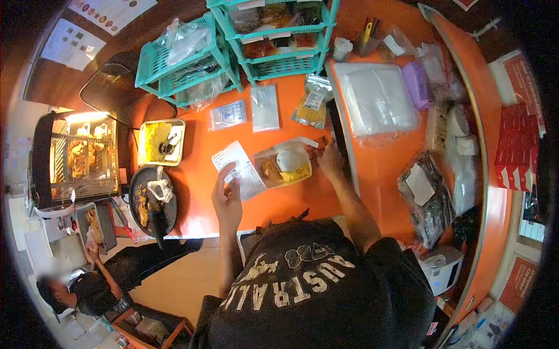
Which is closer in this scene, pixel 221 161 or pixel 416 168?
pixel 221 161

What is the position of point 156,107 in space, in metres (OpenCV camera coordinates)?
(-0.628, -0.367, 0.714)

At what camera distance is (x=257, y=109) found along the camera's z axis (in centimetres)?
67.7

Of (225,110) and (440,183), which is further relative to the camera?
(225,110)

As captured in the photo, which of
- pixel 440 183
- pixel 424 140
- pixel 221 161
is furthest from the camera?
pixel 424 140

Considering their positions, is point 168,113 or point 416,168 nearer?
point 416,168

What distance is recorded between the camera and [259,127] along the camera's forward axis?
0.681 meters

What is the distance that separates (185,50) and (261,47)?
26.8cm

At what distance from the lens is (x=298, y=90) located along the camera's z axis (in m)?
0.659

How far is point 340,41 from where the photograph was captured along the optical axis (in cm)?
45.8

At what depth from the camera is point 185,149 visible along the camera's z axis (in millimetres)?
717

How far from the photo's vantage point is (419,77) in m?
0.458

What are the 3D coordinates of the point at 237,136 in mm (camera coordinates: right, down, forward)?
(-160, -166, 679)

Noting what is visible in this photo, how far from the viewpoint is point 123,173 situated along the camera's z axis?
664mm

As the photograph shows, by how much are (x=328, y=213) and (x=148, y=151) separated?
85.6cm

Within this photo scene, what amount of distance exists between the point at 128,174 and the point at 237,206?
83.9 cm

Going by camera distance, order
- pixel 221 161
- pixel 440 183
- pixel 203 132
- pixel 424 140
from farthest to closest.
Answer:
pixel 203 132 → pixel 424 140 → pixel 440 183 → pixel 221 161

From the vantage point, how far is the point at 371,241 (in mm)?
375

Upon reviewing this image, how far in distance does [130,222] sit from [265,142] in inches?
33.90

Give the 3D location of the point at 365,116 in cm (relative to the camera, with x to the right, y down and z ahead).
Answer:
(29.9, -21.2, 52.8)

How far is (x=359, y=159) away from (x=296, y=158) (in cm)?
22.6

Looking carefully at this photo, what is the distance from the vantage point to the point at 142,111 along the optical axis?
70.3 cm

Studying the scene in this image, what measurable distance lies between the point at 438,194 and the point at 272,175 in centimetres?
65.7
